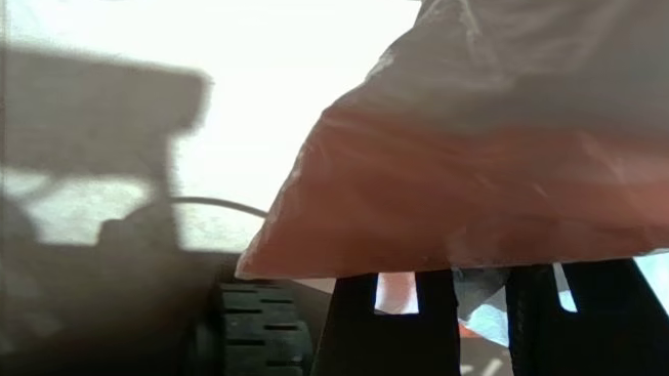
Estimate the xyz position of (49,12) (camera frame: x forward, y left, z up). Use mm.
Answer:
(363, 150, 94)

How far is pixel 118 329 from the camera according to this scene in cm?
55.8

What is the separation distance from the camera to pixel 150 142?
43.5cm

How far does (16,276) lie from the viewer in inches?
19.67

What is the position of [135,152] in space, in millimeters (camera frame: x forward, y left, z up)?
(439, 126, 24)

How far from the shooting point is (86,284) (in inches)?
20.36

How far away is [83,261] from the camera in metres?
0.499

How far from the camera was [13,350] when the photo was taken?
55.4cm

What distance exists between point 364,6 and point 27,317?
0.350 meters

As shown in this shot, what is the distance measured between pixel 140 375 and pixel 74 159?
184mm

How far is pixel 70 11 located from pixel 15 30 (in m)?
0.031

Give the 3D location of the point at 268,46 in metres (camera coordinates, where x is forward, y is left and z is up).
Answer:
(0.397, 0.038, 0.085)

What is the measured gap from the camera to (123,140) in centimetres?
43.1

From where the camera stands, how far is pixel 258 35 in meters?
0.392

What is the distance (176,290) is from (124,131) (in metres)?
0.160

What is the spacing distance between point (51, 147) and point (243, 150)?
115 millimetres

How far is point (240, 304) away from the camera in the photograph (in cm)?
48.1
